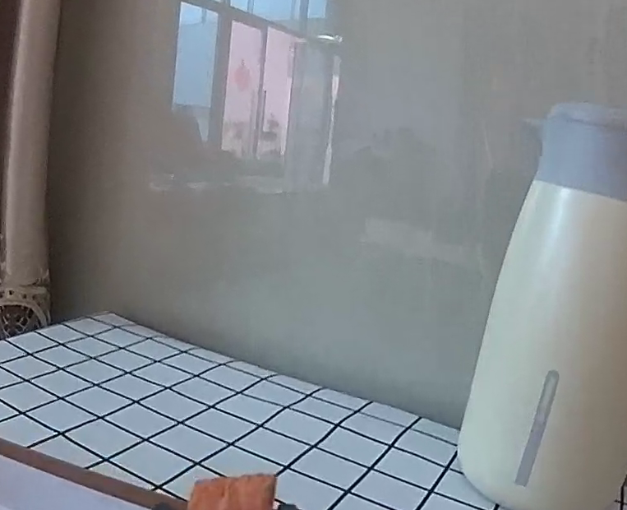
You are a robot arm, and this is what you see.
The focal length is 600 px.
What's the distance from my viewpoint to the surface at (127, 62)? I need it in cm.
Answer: 65.7
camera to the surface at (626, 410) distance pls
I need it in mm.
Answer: 355
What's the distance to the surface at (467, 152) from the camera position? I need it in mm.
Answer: 500
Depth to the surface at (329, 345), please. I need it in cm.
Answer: 56.8
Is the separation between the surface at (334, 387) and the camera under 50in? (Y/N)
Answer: Y.
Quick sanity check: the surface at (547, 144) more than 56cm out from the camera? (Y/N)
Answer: N.
